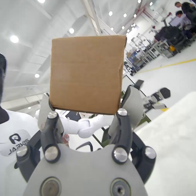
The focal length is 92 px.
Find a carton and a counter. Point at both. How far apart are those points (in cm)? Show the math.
Carton: at (86, 73), depth: about 9.3 cm
Counter: at (181, 139), depth: about 34.7 cm
Offset across the image: about 45.6 cm
Depth offset = 34.7 - 9.3 = 25.4 cm
Total distance = sqrt(offset across the image^2 + depth offset^2) = sqrt(45.6^2 + 25.4^2) = 52.2 cm
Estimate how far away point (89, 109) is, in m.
0.095
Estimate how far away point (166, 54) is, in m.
3.253
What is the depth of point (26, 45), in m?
4.039
